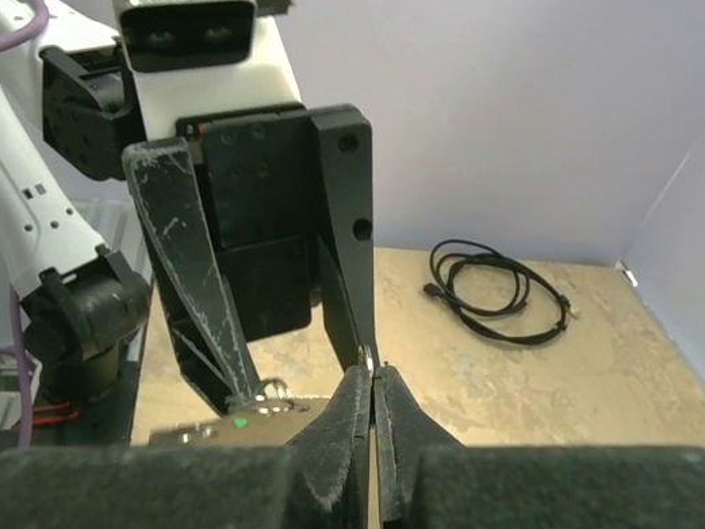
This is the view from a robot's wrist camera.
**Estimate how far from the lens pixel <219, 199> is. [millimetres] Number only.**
220

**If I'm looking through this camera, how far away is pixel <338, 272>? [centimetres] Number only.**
22.1

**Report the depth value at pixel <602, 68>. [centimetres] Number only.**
74.7

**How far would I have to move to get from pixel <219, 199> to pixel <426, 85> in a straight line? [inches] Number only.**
22.2

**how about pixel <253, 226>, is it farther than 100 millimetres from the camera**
Yes.

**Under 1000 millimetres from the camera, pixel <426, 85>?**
Yes.

